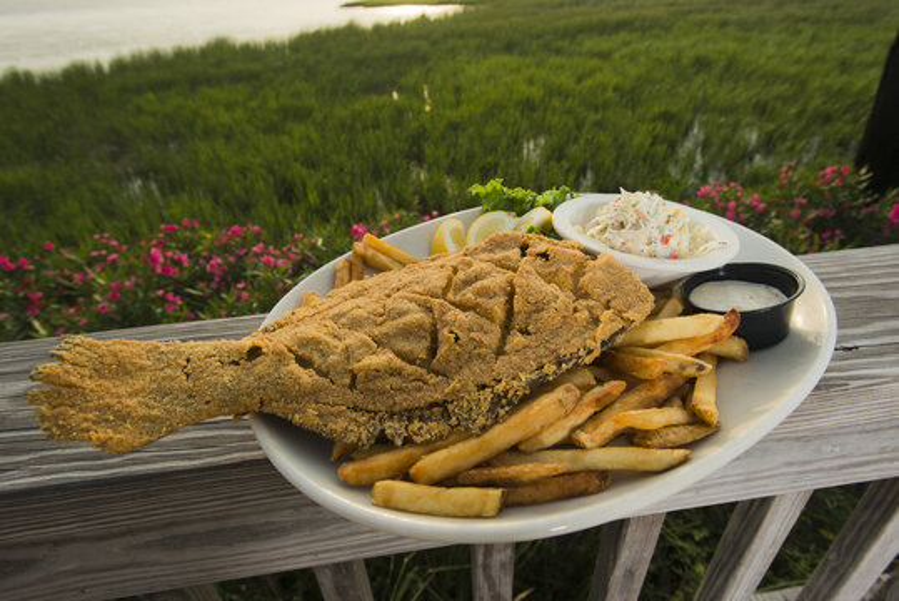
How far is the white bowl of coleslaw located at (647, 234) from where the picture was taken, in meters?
It's 0.453 meters away.
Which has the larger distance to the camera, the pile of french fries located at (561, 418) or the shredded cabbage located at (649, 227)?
The shredded cabbage, by depth.
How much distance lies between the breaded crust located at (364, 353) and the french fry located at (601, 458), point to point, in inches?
That's roughly 5.0 inches.
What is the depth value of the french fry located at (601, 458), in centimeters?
Roughly 27.8 centimeters.
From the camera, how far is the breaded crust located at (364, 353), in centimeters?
Looks like 31.4 centimeters.
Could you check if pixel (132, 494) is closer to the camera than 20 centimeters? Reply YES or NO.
NO
